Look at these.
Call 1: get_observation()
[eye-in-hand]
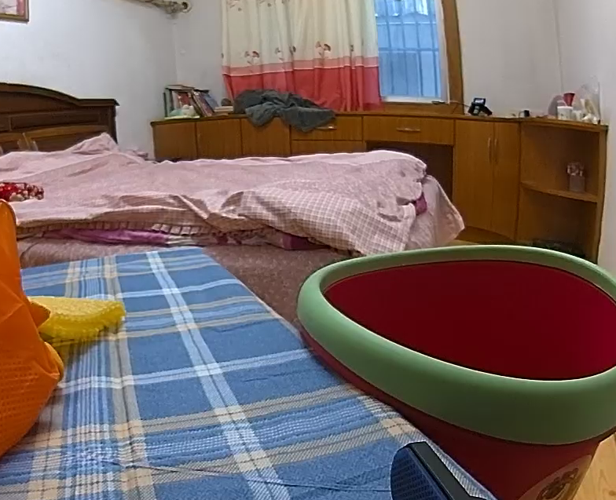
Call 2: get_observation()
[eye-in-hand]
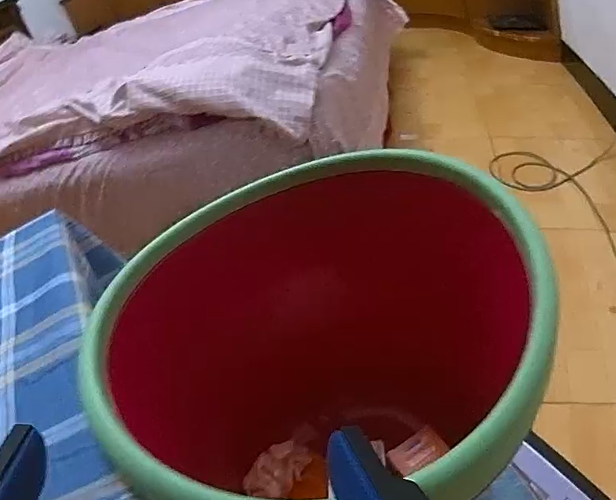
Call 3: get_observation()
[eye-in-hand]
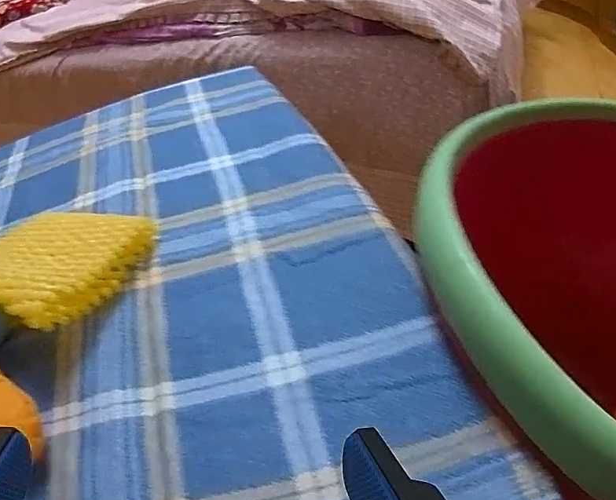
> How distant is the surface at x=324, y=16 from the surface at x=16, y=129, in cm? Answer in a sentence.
They're about 96 centimeters apart.
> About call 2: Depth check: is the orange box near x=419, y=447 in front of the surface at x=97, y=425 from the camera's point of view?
no
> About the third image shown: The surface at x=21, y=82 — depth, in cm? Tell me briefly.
Around 102 centimeters.
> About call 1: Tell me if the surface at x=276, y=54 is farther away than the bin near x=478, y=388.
yes
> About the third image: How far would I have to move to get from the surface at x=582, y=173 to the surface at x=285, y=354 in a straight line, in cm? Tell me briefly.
Straight line: 23 centimeters.
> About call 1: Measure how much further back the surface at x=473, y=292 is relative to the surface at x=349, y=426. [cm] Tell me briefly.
21 centimeters behind.
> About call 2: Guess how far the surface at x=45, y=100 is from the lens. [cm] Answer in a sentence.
That's 121 centimeters.
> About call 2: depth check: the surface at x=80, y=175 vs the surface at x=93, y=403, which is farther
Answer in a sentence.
The surface at x=80, y=175 is the more distant one.
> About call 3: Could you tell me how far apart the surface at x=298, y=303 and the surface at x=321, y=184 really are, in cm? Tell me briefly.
roughly 8 centimeters
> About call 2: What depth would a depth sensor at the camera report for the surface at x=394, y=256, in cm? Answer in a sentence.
I'd estimate 33 centimeters.
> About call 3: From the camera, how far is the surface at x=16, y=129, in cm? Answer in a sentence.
The surface at x=16, y=129 sits about 117 centimeters away.
